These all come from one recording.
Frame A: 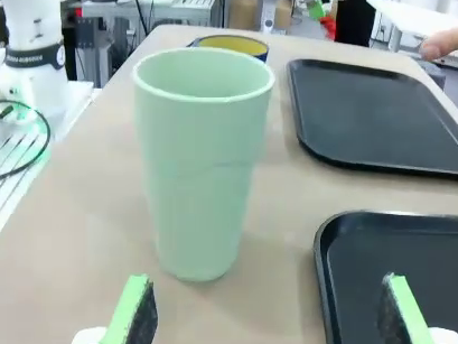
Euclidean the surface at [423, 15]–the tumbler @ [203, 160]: 160.5 cm
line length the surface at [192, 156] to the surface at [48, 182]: 23.7 cm
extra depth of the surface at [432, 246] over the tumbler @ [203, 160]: 11.5 cm
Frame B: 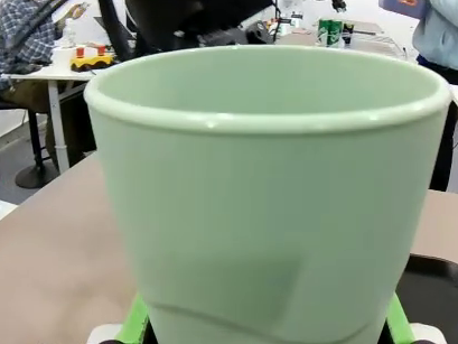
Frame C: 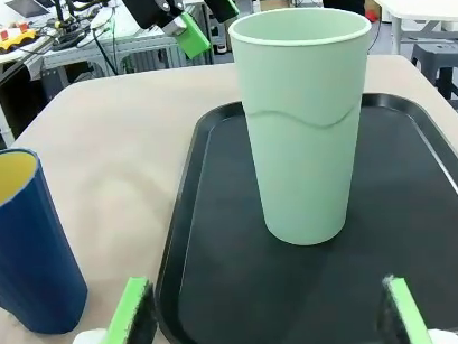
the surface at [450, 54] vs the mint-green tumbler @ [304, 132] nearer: The mint-green tumbler @ [304, 132]
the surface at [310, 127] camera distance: 24.1 cm
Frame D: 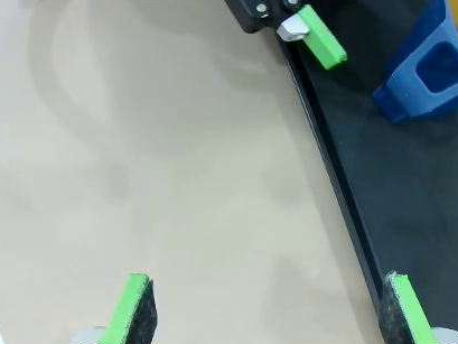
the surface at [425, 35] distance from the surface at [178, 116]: 17.3 cm
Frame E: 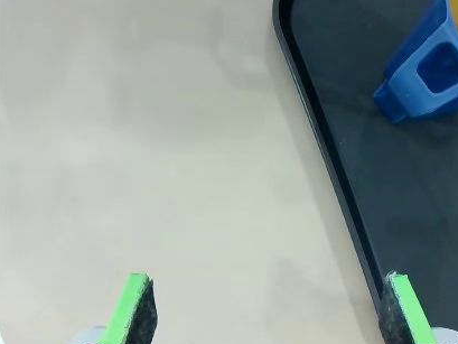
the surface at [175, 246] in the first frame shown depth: 28.6 cm
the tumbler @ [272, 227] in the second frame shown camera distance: 6.1 cm
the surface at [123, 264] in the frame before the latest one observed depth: 27.6 cm
